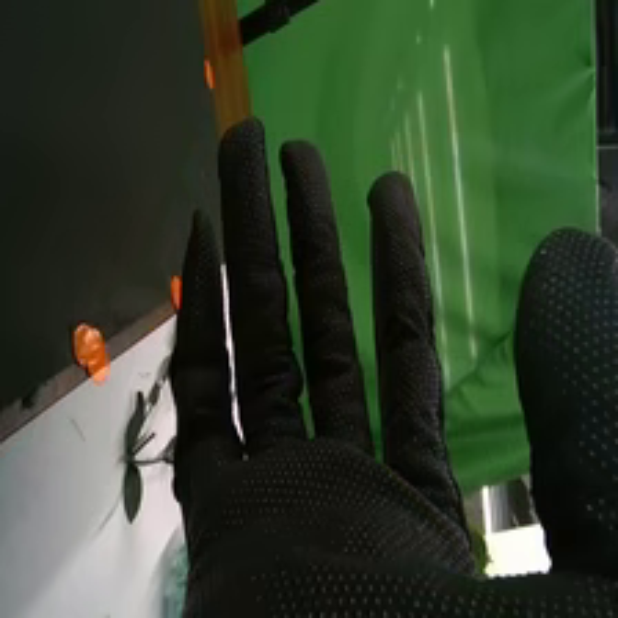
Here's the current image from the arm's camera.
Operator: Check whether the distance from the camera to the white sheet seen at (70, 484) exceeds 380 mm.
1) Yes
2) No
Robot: 2
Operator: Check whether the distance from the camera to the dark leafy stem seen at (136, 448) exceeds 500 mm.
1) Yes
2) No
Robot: 2
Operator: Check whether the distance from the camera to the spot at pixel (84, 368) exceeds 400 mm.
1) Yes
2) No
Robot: 2
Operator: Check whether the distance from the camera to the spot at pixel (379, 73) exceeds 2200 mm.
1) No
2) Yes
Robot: 1
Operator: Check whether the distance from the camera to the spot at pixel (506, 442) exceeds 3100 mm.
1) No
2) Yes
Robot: 1
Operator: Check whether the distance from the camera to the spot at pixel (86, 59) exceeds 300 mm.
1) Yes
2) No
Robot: 2
